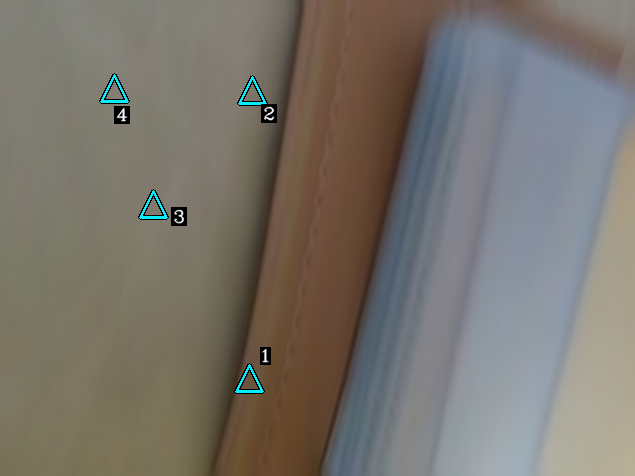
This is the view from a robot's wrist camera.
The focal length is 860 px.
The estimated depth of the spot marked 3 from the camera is 3.0 in.
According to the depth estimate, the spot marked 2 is 3.1 in from the camera.
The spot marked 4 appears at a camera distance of 2.8 in.
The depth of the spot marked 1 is 3.4 in.
